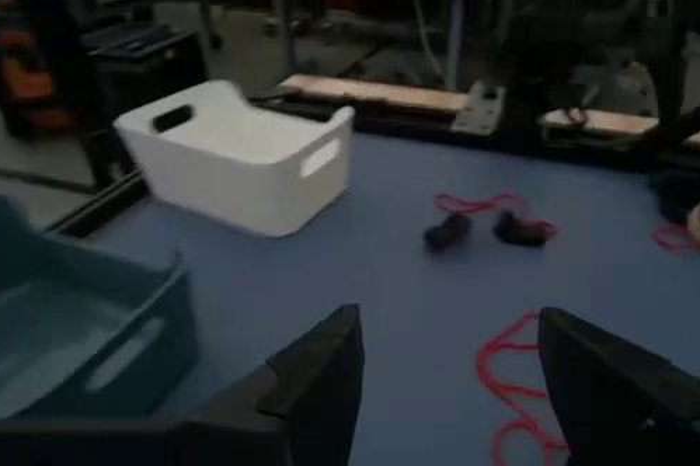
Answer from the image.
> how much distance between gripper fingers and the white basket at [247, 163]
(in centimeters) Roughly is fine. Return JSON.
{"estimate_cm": 30}
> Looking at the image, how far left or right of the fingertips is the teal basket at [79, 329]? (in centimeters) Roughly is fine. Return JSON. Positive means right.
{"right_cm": -25}
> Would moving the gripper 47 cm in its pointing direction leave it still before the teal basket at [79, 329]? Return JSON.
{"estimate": false}
